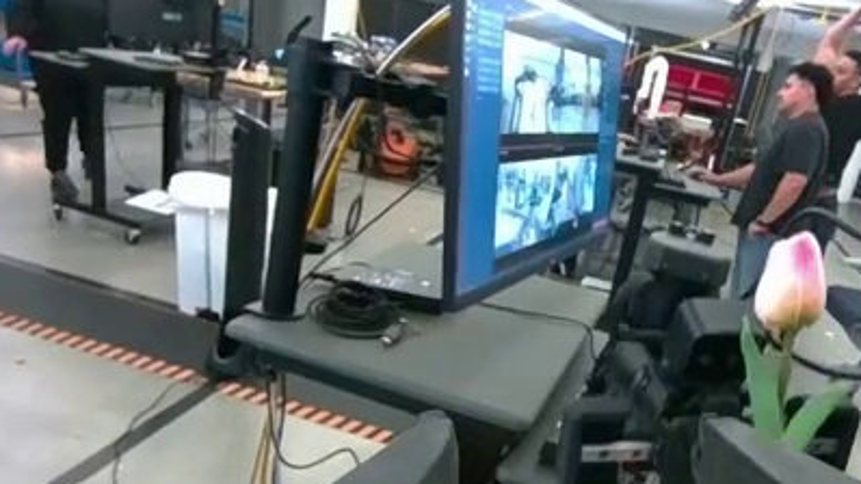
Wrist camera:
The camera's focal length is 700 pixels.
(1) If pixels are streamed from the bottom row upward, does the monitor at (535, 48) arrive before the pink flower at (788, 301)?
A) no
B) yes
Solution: A) no
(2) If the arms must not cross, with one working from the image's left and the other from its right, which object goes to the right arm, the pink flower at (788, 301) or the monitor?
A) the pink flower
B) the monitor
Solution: A) the pink flower
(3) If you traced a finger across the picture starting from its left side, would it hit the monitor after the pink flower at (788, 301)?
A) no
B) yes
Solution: A) no
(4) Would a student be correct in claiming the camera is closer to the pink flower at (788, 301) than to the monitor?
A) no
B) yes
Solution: B) yes
